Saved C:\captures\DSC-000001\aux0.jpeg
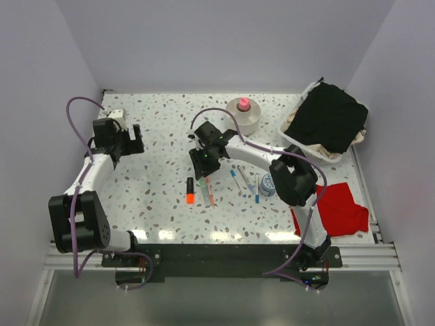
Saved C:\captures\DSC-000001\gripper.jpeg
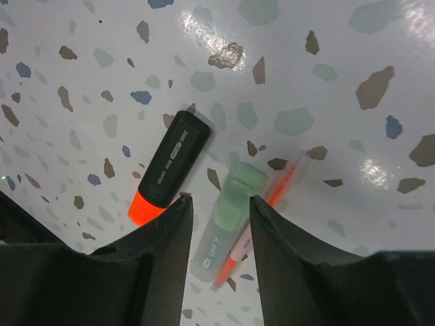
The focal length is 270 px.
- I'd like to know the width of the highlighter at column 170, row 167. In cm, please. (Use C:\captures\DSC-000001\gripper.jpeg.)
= 2.6
